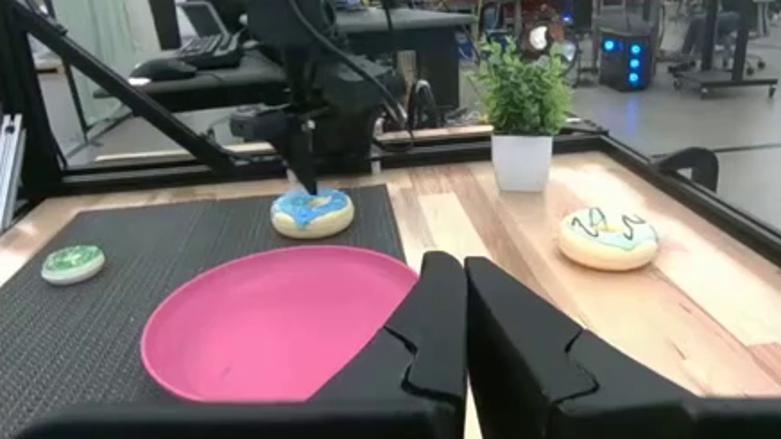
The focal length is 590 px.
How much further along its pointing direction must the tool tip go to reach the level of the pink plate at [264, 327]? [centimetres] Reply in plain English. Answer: 26 centimetres in the pointing direction.
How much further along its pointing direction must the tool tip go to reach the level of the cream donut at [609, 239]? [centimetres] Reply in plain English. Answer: 34 centimetres in the pointing direction.
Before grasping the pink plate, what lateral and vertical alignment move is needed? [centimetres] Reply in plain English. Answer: Jog 11 centimetres left and 19 centimetres down.
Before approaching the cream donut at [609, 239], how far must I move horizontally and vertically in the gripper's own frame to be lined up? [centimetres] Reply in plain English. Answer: Go 16 centimetres right and 16 centimetres down.
